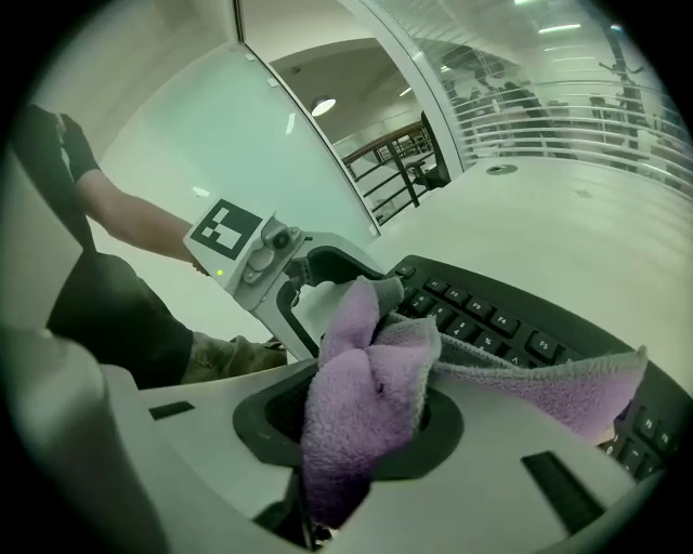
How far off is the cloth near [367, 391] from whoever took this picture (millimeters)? ~69 mm
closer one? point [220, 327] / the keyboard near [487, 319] The keyboard near [487, 319]
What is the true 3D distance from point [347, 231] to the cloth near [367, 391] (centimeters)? ~132.0 cm
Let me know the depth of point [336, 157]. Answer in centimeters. ~102.3 cm
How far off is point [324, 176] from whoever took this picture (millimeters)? ~1075 mm
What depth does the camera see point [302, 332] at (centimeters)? ~14.4 cm
